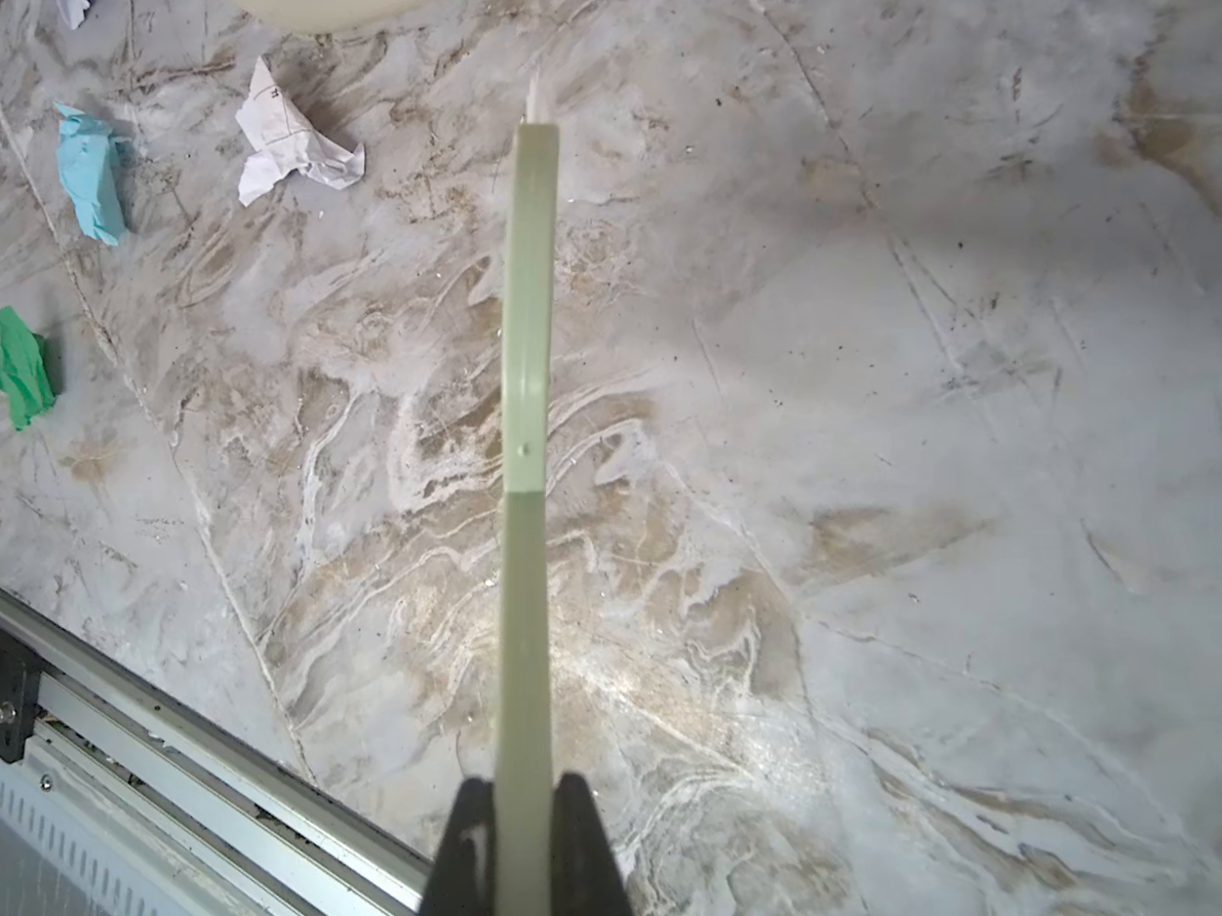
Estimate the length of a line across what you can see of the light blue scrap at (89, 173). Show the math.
Real size ~ 7.2 cm
Edge pixels: (84, 112), (95, 239)
Apparent size = sqrt((95 - 84)**2 + (239 - 112)**2) = 127 px
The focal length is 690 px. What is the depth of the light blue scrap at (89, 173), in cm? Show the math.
Distance = focal length * real size / apparent size = 690 * 7.2 / 127 = 39.1 cm
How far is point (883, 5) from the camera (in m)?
0.238
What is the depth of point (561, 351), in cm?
29.1
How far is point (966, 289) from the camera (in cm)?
22.9
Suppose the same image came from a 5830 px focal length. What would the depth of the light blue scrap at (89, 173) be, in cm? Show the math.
Distance = focal length * real size / apparent size = 5830 * 7.2 / 127 = 330.5 cm
